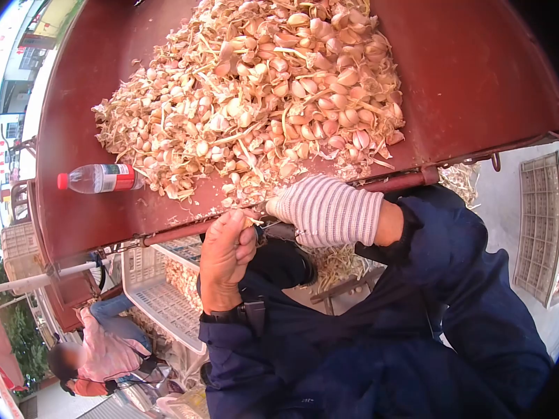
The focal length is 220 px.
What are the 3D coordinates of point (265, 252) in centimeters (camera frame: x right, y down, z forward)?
(-3.7, 11.5, 57.3)

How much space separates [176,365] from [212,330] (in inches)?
50.38

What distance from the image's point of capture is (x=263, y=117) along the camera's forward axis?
301 mm

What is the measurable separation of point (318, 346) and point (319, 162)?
1.042 ft

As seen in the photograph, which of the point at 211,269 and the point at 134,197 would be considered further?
the point at 134,197

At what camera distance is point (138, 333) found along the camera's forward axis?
915mm

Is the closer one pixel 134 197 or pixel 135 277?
pixel 134 197

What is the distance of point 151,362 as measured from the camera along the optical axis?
894 millimetres

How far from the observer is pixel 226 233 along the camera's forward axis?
0.868ft

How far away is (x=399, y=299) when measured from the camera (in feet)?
0.924

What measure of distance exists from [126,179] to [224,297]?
349 millimetres

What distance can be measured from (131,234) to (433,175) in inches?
24.94

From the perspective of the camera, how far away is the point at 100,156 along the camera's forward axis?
386 mm

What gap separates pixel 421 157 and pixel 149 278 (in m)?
1.171

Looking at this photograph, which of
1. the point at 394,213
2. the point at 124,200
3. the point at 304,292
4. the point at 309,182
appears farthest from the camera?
the point at 304,292

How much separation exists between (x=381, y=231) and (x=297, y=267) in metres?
0.472

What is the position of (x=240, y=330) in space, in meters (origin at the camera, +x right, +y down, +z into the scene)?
(-0.052, 0.167, 0.260)

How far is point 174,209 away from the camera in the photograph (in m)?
0.424

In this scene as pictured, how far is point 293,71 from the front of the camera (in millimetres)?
261

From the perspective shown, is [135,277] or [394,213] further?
[135,277]

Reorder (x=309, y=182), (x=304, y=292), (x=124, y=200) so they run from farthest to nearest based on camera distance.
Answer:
(x=304, y=292) → (x=124, y=200) → (x=309, y=182)

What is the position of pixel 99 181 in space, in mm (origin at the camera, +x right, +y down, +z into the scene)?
(-369, -64, 327)

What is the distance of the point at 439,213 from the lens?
0.191m
